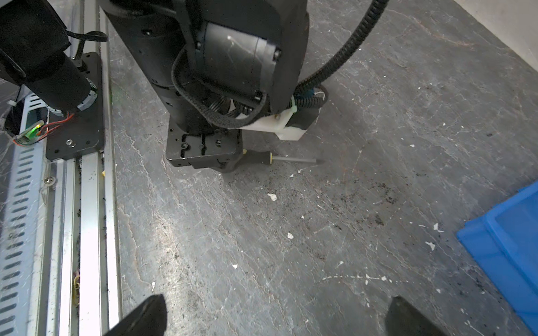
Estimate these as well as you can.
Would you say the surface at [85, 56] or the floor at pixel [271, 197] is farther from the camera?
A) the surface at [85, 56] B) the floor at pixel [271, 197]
A
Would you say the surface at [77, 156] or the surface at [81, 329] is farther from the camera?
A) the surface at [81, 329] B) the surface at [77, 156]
B
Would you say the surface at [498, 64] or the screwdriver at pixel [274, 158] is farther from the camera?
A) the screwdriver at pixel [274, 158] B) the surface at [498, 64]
B
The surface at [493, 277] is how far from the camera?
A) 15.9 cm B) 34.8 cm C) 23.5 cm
C
